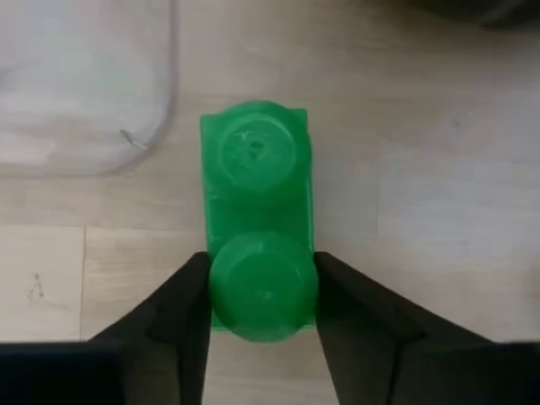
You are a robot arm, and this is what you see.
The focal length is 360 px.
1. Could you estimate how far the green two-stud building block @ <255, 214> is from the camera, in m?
~0.097 m
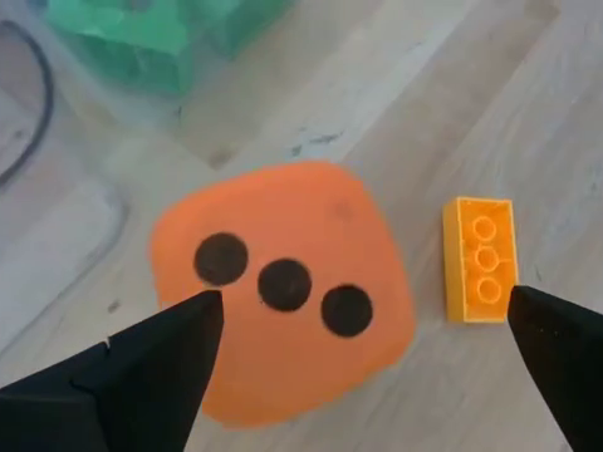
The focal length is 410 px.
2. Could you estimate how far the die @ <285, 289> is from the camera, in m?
~0.128 m
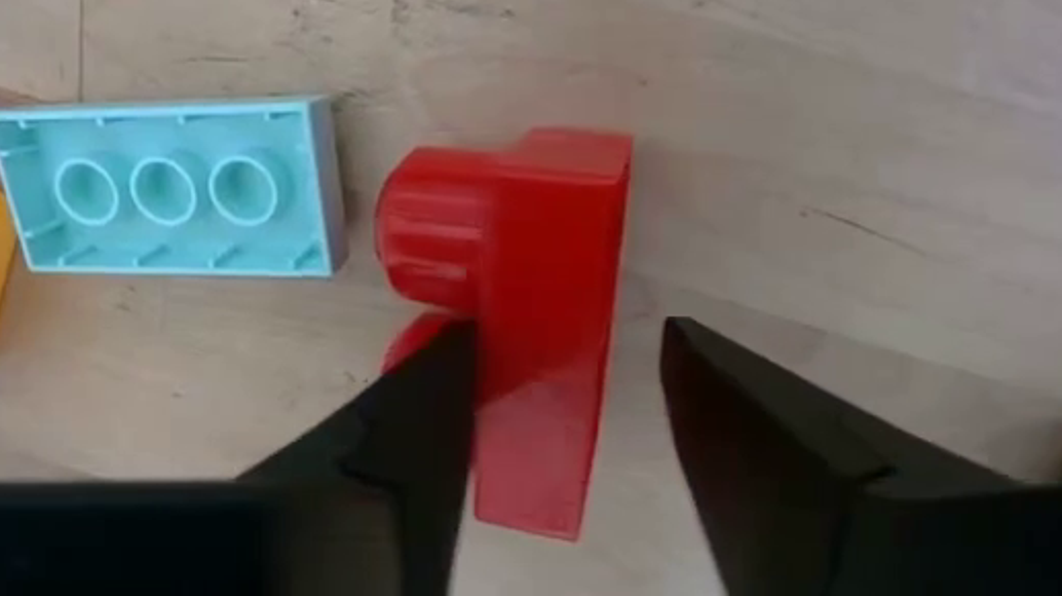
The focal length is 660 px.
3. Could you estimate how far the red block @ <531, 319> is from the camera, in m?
~0.094 m
